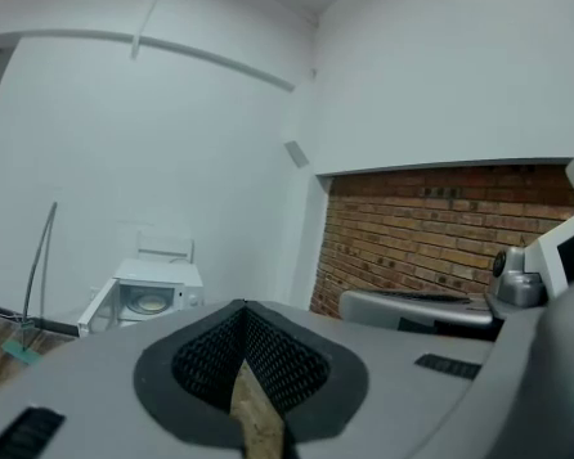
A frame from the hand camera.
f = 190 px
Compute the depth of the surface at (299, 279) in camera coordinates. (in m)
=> About 1.536 m from the camera.
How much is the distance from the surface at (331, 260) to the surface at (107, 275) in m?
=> Just about 1.531 m.
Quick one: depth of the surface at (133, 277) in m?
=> Around 0.730 m.
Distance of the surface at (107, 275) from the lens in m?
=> It's about 0.880 m away.
